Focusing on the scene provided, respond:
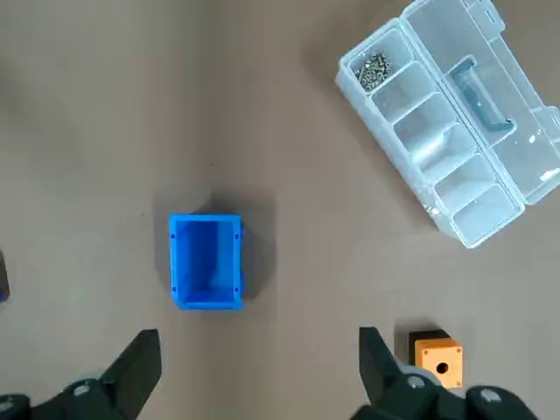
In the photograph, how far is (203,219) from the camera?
53.6 centimetres

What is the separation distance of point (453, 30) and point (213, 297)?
0.602 metres

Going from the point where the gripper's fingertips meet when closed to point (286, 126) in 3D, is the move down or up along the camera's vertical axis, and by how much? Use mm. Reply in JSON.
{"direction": "up", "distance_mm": 204}

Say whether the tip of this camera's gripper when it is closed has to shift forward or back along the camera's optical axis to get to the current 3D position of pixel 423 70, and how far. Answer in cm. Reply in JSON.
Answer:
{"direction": "forward", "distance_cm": 34.0}

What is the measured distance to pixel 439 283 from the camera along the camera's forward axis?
63.6 centimetres

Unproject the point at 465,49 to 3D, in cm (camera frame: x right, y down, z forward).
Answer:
(29.8, -26.3, 54.4)

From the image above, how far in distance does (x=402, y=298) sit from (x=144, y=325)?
1.612 feet

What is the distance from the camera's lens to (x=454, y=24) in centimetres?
53.2

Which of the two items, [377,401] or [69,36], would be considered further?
[69,36]

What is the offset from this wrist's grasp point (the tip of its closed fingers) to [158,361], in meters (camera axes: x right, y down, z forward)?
(-0.043, 0.009, -0.013)

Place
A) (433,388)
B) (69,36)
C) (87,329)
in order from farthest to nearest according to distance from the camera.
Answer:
(87,329), (69,36), (433,388)

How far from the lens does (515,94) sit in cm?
52.3

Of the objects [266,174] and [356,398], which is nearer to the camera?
[266,174]

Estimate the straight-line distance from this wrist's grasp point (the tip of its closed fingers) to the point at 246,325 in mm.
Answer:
518

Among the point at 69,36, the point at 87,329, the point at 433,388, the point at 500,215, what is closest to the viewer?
the point at 433,388

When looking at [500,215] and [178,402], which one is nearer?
[500,215]

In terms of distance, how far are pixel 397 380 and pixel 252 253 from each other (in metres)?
0.535

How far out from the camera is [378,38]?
1.617 feet

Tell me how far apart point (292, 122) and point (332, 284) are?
0.305 meters

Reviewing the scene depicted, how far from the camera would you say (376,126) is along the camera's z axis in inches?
21.33

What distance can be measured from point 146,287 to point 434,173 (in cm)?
54.6

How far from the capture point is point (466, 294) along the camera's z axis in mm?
639

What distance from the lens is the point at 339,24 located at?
1.871 ft

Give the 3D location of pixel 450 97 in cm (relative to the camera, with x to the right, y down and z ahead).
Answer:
(25.0, -16.9, 49.8)

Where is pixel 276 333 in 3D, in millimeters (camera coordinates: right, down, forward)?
(-10, 234, 646)

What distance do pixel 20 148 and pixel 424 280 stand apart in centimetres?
77.2

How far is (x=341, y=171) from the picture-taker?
0.606 m
